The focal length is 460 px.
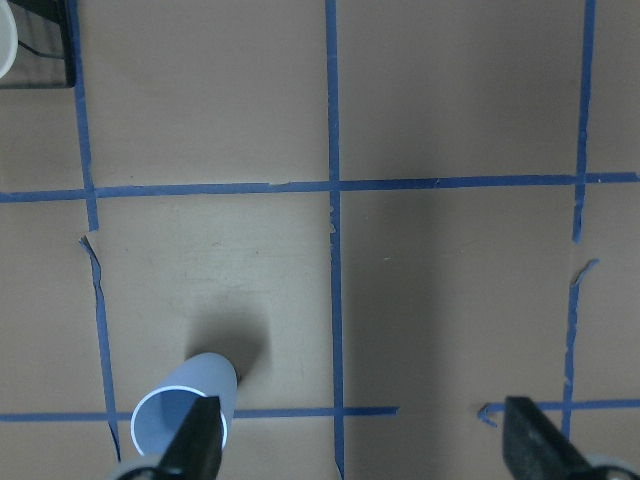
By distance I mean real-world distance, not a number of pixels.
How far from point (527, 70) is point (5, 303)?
0.57 m

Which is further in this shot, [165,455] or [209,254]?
[209,254]

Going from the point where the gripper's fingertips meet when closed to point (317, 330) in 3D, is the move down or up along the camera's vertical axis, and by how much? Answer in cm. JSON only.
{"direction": "down", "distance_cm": 3.6}

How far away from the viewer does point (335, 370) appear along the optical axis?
0.48 metres

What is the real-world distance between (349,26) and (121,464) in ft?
1.68

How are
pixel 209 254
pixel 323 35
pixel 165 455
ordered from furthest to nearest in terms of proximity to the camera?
pixel 209 254, pixel 323 35, pixel 165 455

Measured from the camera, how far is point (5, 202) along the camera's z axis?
0.46 m

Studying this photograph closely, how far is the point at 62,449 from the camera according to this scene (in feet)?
1.64

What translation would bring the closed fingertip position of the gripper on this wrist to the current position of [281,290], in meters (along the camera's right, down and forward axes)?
(-0.055, -0.006, 0.309)

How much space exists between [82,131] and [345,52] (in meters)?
0.26

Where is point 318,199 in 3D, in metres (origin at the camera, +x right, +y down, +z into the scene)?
(-0.006, -0.039, 0.455)

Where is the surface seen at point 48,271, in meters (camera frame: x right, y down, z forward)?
(-0.279, 0.033, 0.467)

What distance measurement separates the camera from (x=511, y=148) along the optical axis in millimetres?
446

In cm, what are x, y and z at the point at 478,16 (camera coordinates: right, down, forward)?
(14.3, -20.6, 42.7)

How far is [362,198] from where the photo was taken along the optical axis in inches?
17.90

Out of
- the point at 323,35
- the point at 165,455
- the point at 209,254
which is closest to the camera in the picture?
the point at 165,455

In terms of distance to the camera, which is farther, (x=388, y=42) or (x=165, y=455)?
(x=388, y=42)

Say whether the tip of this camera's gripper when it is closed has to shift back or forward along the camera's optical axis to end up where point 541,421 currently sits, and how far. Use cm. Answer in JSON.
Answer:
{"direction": "back", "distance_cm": 3.4}

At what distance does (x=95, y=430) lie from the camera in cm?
49.6

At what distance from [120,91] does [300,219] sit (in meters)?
0.21

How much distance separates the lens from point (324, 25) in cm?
42.9

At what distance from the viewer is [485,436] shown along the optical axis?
0.49 metres

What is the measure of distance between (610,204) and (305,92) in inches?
12.52

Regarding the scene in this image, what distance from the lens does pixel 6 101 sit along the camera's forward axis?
440 millimetres

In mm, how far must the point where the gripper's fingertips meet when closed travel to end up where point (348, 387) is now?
340

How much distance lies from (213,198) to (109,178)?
0.338 feet

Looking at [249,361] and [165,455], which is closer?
[165,455]
